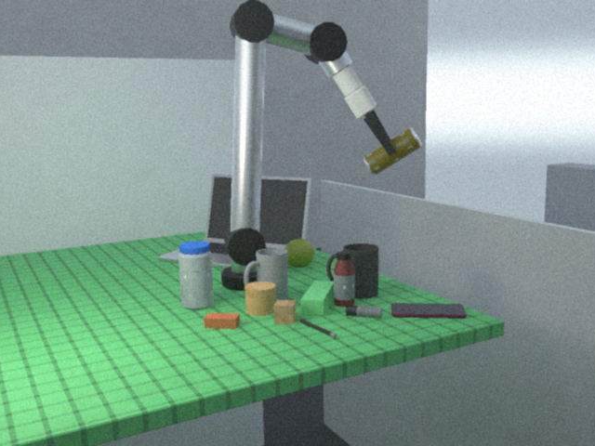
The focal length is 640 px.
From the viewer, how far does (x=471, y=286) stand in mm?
1665

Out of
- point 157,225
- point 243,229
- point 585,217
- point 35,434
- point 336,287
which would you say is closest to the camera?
point 35,434

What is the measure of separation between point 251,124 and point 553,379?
35.63 inches

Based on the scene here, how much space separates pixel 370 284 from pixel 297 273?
265mm

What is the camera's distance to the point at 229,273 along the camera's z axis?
1.447 metres

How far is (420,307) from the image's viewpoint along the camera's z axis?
1.265 m

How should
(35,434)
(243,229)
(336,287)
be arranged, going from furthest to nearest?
(243,229) → (336,287) → (35,434)

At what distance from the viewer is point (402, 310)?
1.245 m

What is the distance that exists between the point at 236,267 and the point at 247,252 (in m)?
0.051

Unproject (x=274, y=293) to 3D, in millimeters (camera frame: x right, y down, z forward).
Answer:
(-45, 140, 1274)

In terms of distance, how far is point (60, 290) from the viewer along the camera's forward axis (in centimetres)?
147.3

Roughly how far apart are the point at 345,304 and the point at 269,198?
60.3cm

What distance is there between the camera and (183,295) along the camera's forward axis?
1305 millimetres

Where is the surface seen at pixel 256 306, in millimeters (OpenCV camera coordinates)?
(-82, 164, 1258)

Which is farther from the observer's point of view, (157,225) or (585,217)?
(585,217)

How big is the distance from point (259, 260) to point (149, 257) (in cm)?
54.4

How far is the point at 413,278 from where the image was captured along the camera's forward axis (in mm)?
1884

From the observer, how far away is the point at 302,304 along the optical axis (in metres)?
1.256

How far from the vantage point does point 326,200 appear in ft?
7.487

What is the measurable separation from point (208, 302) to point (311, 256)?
370 mm

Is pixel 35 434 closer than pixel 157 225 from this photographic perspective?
Yes

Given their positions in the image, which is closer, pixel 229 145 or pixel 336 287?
pixel 336 287

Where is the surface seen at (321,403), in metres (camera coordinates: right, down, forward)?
(0.099, 0.753, 2.649)
